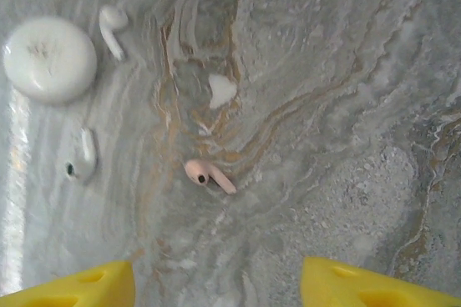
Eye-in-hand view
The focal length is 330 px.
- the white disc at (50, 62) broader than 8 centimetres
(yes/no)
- no
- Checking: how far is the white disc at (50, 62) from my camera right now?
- 17.6 centimetres or so.
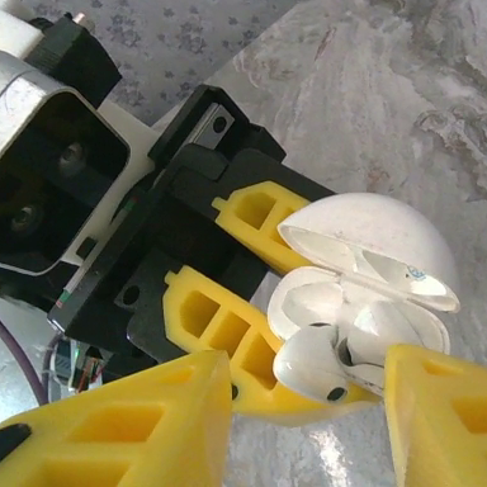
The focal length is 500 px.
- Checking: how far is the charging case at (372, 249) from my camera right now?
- 10.4 centimetres or so.
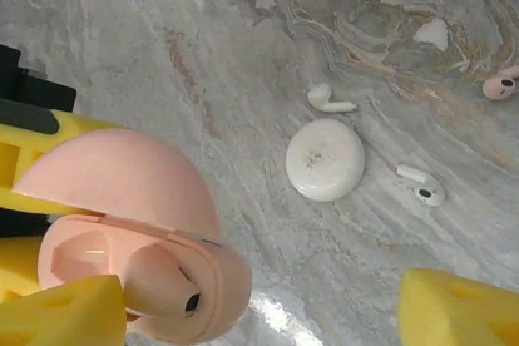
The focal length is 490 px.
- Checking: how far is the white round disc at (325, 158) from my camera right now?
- 28.8 centimetres or so.
